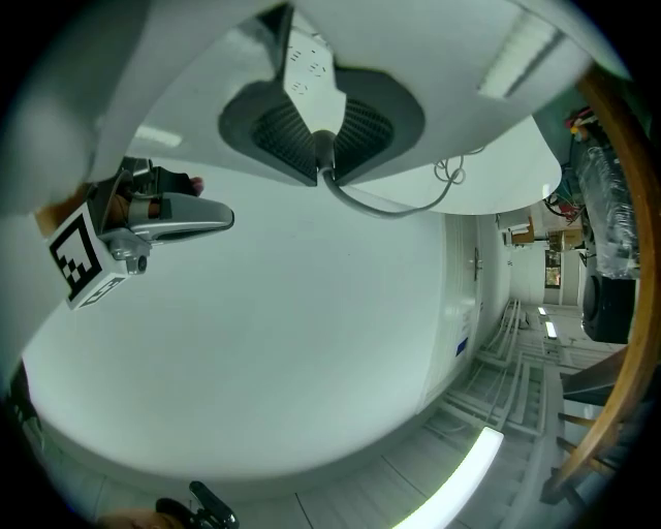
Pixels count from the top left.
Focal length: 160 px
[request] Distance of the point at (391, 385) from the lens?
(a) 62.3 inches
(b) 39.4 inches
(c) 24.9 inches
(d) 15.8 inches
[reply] (c)
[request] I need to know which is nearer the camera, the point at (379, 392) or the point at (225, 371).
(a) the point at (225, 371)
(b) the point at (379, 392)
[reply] (a)
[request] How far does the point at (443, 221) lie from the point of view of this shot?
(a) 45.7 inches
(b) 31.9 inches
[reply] (b)
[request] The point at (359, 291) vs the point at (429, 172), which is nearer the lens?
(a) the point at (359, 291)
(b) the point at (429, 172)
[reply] (b)
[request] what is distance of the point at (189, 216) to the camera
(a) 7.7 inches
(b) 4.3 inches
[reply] (b)
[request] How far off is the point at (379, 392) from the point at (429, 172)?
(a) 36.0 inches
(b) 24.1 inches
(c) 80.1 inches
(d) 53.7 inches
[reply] (a)
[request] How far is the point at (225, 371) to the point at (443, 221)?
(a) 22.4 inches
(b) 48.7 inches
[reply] (b)
